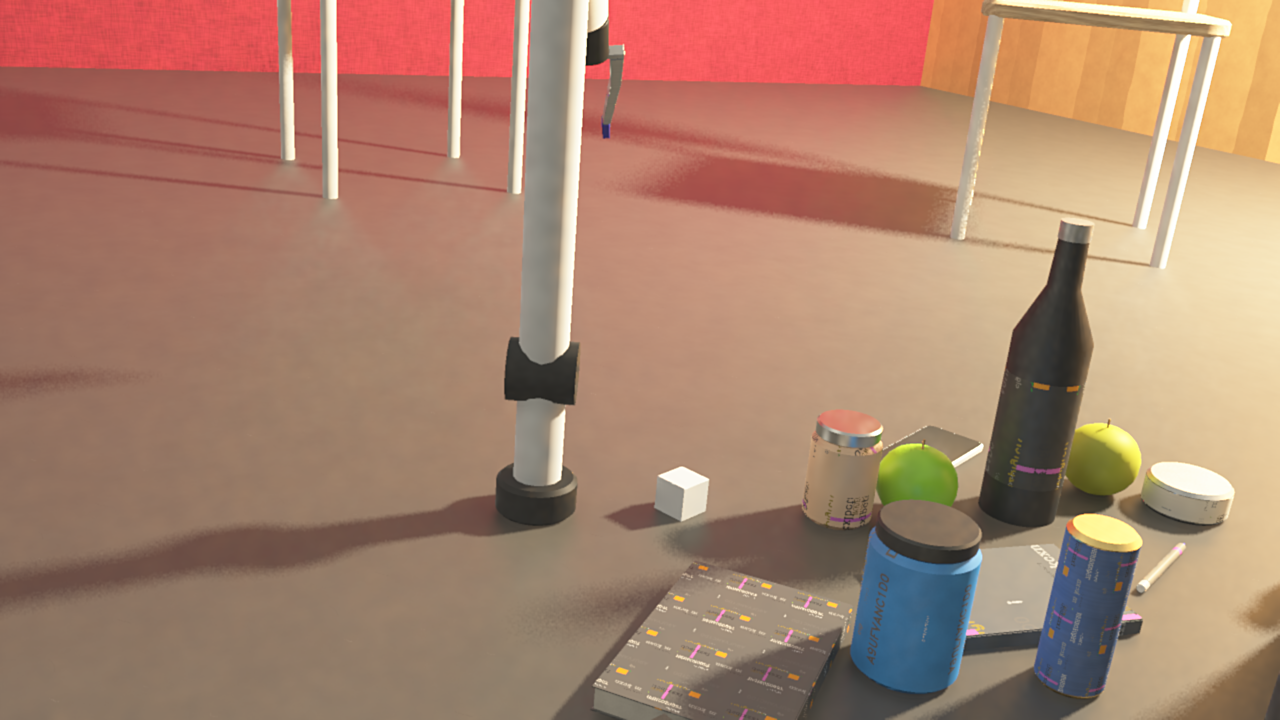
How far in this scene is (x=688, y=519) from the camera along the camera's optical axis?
1.11 metres

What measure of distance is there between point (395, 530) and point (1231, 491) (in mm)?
838

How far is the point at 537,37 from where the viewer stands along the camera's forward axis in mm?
910

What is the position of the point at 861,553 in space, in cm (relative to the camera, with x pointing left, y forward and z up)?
(-20.5, 107.0, -17.9)

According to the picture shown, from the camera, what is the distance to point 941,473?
1.10 meters

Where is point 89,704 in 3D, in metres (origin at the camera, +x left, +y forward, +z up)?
(0.373, 0.785, -0.233)

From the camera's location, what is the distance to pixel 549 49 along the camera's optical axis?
2.980ft

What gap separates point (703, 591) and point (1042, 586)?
0.31 metres

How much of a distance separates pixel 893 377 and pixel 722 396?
26.1 centimetres

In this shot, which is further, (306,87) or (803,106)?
(803,106)

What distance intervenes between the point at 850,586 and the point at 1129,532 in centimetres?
24.7

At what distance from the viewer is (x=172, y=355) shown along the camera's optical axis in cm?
139.6

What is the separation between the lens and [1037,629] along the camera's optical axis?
946 millimetres

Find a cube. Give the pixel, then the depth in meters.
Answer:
(681,493), 1.091 meters

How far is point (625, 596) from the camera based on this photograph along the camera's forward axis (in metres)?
0.97

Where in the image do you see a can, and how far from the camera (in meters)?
[1187, 493], 1.173 meters

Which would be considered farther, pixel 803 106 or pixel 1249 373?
pixel 803 106

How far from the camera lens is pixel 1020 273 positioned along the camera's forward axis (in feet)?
6.91

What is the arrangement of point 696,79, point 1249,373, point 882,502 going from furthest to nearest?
1. point 696,79
2. point 1249,373
3. point 882,502
